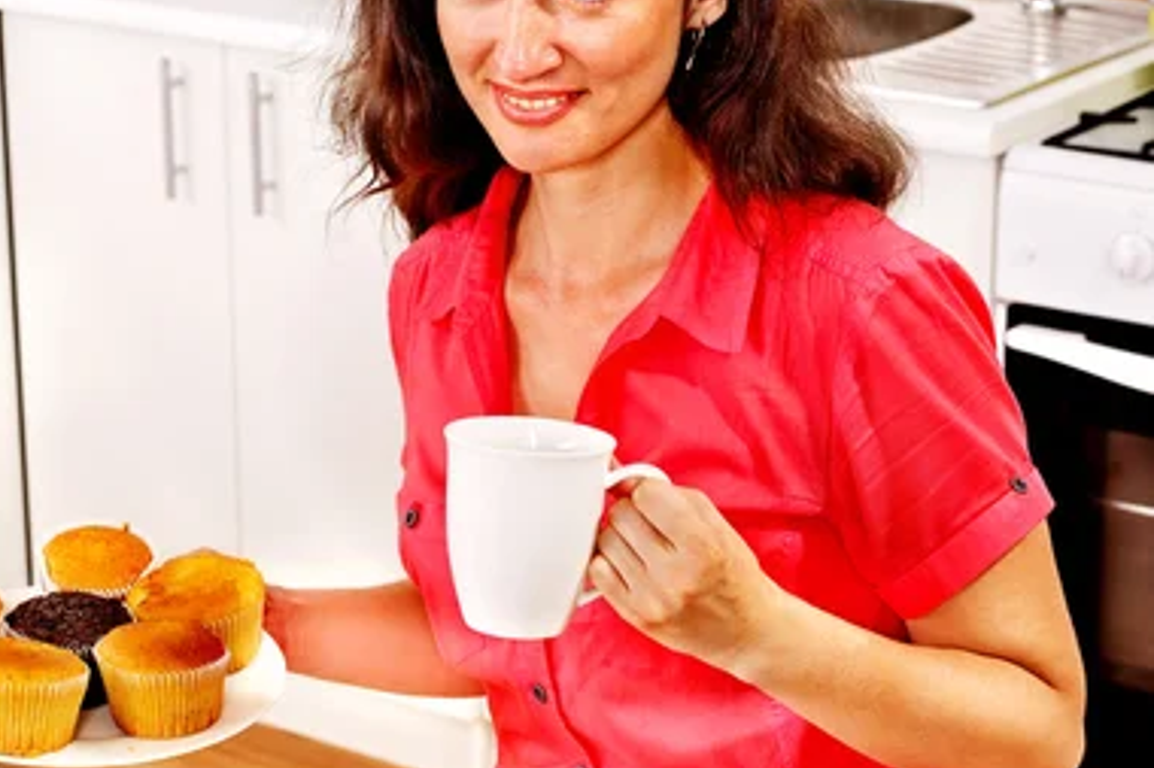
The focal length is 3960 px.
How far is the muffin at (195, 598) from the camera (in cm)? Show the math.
Edge pixels: (139, 579), (260, 645)
Physical size ≈ 7.4 cm
Size in pixels = √((260 − 139)² + (645 − 579)²) = 138 px
Distance from the camera = focal length × physical size / size in pixels = 3960 × 7.4 / 138 = 212.3 cm
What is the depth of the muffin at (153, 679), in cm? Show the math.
Edge pixels: (97, 668), (228, 668)
Physical size ≈ 6.8 cm
Size in pixels = 228 − 97 = 131 px
Distance from the camera = focal length × physical size / size in pixels = 3960 × 6.8 / 131 = 205.6 cm
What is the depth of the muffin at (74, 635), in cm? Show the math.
Edge pixels: (4, 618), (130, 618)
Physical size ≈ 6.8 cm
Size in pixels = 130 − 4 = 126 px
Distance from the camera = focal length × physical size / size in pixels = 3960 × 6.8 / 126 = 213.7 cm
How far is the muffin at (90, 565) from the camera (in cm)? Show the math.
Edge pixels: (41, 554), (153, 561)
Physical size ≈ 6.2 cm
Size in pixels = √((153 − 41)² + (561 − 554)²) = 112 px
Distance from the camera = focal length × physical size / size in pixels = 3960 × 6.2 / 112 = 219.2 cm
